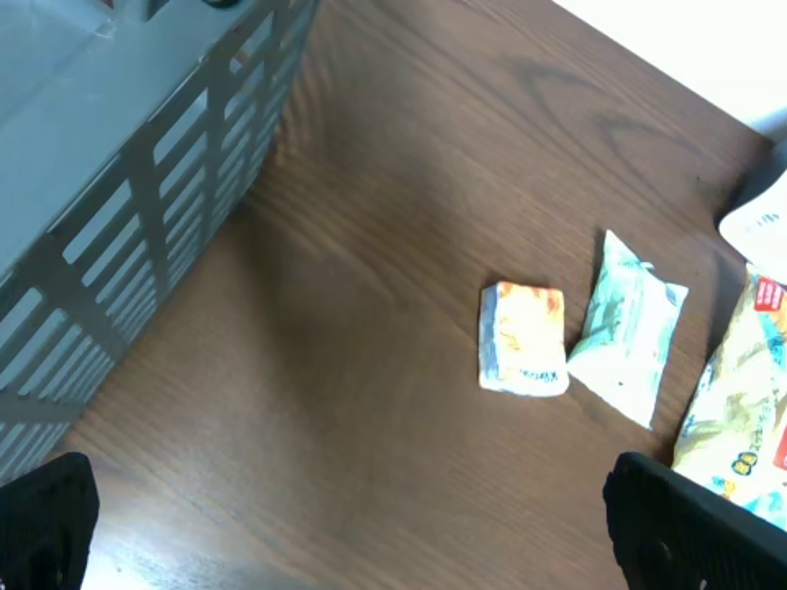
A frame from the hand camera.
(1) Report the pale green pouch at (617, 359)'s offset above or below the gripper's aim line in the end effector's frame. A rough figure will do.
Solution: down: 0.13m
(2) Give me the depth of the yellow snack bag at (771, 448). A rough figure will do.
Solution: approximately 0.35m
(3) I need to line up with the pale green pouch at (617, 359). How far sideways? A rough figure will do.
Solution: right: 0.19m
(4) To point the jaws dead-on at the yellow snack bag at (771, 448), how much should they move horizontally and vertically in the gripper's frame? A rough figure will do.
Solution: right: 0.28m; down: 0.17m
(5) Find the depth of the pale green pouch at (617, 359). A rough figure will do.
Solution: approximately 0.36m
